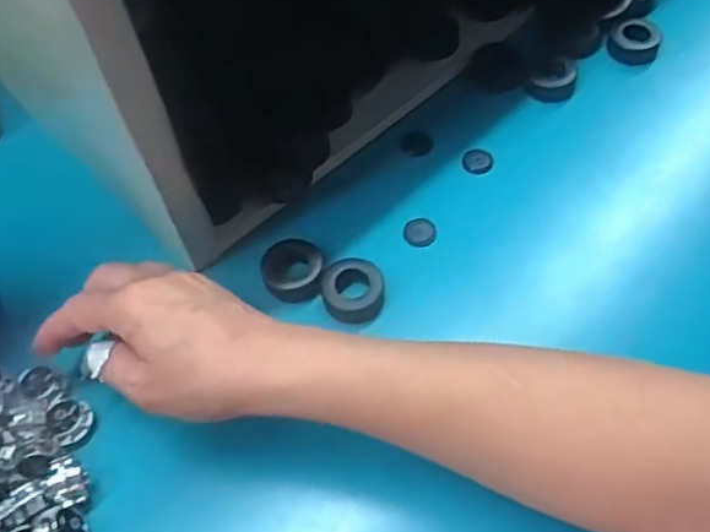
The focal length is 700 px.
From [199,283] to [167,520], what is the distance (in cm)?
12.7

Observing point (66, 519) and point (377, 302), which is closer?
point (66, 519)

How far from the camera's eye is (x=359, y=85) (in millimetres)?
510

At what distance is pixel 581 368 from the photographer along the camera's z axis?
0.288m

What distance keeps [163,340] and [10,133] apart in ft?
0.990

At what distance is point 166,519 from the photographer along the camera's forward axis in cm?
36.8

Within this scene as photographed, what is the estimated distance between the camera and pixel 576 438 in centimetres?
28.2

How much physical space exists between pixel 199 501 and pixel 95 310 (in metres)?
0.115

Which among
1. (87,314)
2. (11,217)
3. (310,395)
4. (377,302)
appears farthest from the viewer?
(11,217)

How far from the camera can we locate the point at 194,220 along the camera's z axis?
405 millimetres

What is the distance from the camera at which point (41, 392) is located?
39.0 cm

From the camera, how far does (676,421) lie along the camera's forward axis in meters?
0.272

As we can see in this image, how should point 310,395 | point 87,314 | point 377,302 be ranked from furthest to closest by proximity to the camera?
point 377,302, point 87,314, point 310,395

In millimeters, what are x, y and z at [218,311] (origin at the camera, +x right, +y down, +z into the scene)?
(-65, 22, 335)

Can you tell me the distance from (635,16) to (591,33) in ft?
0.115

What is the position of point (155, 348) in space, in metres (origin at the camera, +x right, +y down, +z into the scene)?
(-0.091, 0.038, 0.321)

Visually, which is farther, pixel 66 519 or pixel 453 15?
pixel 453 15

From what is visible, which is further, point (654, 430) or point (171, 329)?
point (171, 329)

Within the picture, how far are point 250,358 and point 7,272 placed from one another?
0.949 ft

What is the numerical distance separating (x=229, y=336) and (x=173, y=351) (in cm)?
2.6

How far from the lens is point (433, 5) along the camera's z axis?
547 mm

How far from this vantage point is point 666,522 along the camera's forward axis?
0.277 m

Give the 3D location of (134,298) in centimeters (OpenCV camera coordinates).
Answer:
(-10.4, 1.5, 33.3)
